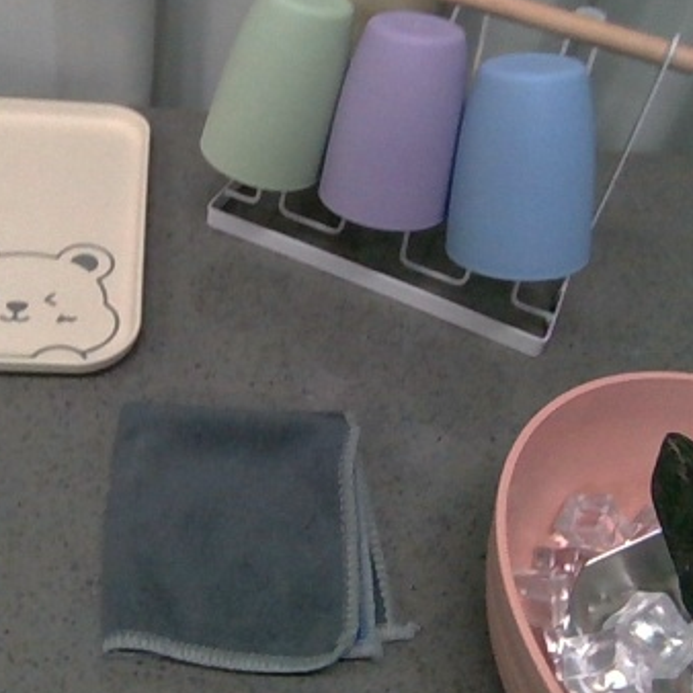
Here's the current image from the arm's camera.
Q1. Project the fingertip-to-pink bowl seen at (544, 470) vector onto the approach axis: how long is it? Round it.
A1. 18cm.

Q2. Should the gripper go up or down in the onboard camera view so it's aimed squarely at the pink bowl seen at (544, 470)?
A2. Down.

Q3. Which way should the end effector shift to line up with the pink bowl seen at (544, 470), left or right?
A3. Right.

